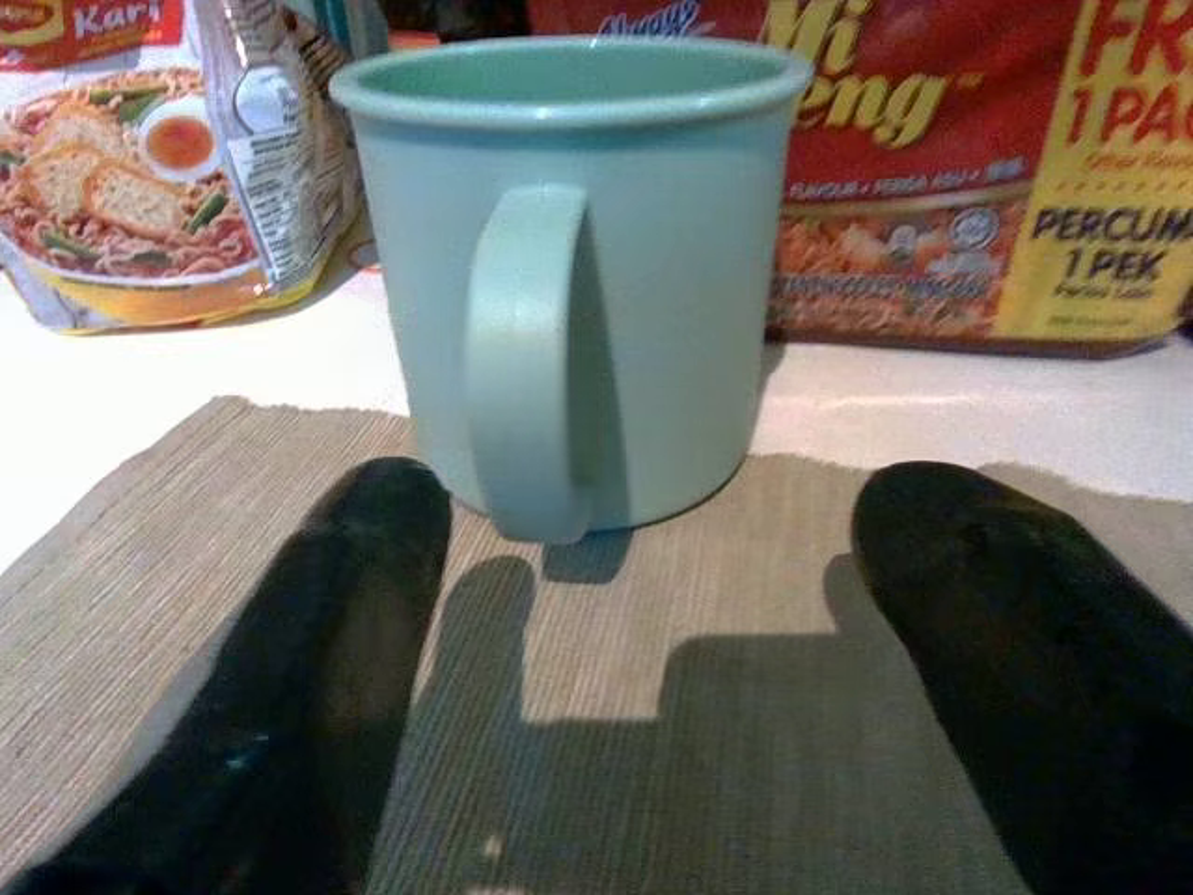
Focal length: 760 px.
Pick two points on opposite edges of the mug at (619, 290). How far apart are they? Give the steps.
Real size ≈ 6.7 cm
Opposite edges: (386, 290), (768, 290)
Size in the image = 768 - 386 = 382 px
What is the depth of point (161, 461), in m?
0.173
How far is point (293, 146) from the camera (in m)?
0.219
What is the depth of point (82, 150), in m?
0.204
